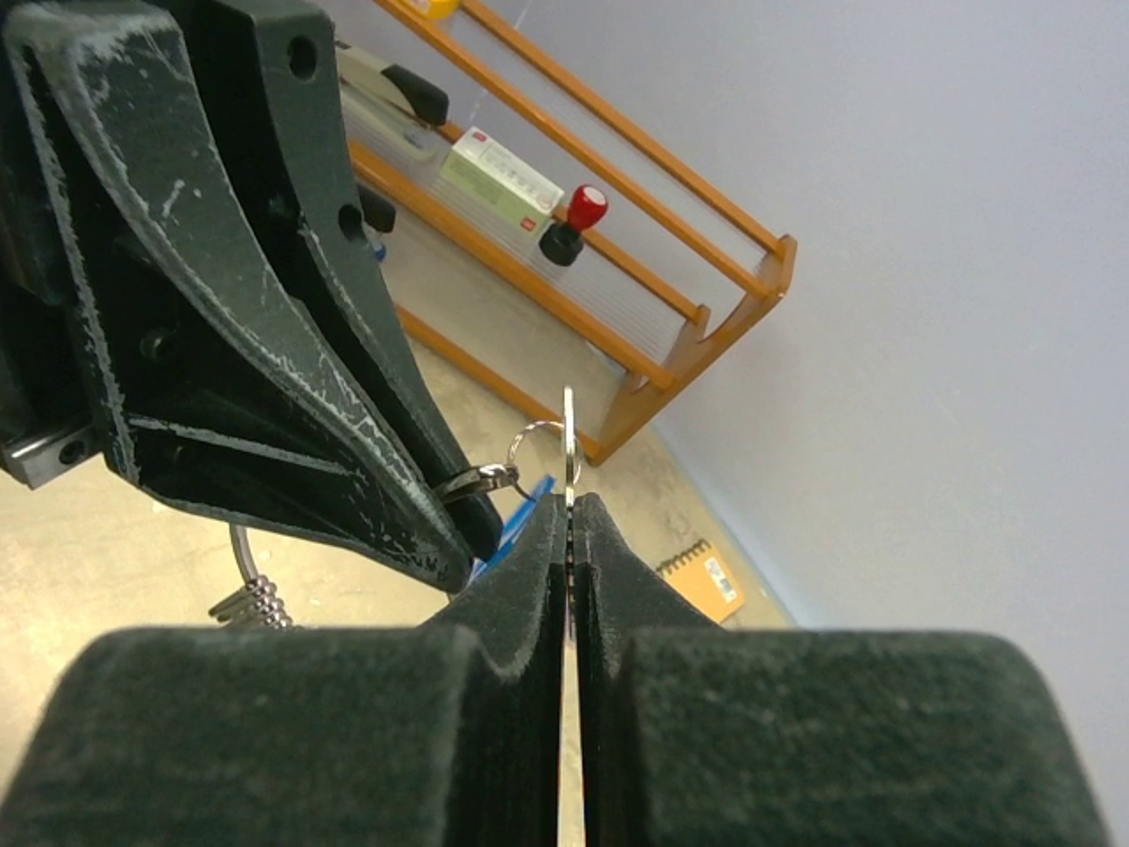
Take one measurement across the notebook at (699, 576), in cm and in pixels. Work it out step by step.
Actual span ≈ 8.5 cm
Edge pixels: (681, 554), (731, 613)
Span in pixels = √((731 − 681)² + (613 − 554)²) = 77 px
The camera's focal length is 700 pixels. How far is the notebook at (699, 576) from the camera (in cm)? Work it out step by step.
Depth = focal length × actual span ÷ span in pixels = 700 × 8.5 ÷ 77 = 77.3 cm
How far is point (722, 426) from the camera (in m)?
0.84
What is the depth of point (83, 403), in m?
0.15
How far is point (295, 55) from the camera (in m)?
0.13
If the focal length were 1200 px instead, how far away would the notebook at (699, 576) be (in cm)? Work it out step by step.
Depth = focal length × actual span ÷ span in pixels = 1200 × 8.5 ÷ 77 = 132.5 cm
